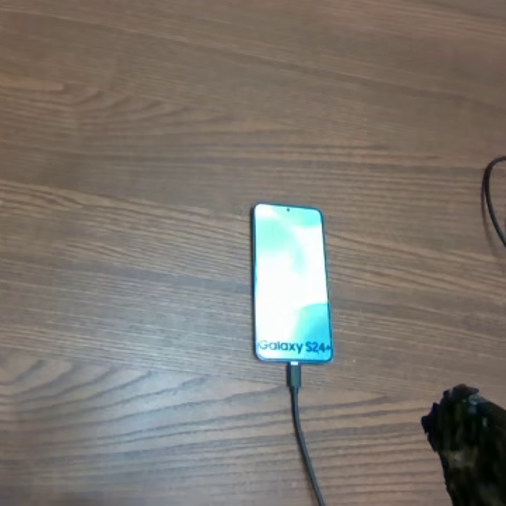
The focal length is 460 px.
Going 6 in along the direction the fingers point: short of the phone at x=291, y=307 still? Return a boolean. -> true
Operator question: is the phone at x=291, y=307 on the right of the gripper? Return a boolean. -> true
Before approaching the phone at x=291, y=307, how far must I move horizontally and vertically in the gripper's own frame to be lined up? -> right: 3.9 in / down: 6.6 in
